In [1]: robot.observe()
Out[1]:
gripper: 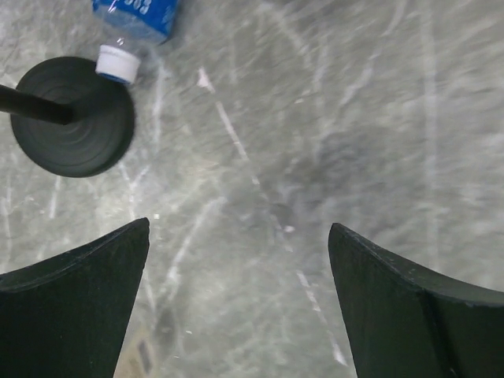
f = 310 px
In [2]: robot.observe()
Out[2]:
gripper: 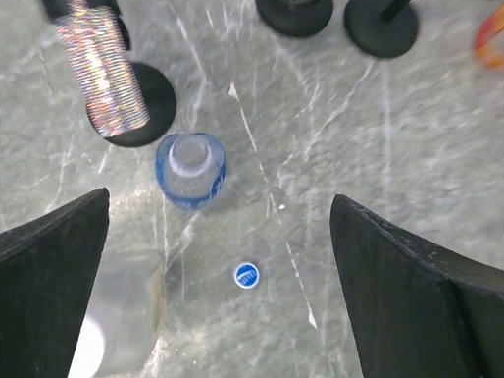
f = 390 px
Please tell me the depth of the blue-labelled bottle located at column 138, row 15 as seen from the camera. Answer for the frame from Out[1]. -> Estimated at 0.233 metres.
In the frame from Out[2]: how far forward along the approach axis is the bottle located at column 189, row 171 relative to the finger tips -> Around 0.092 metres forward.
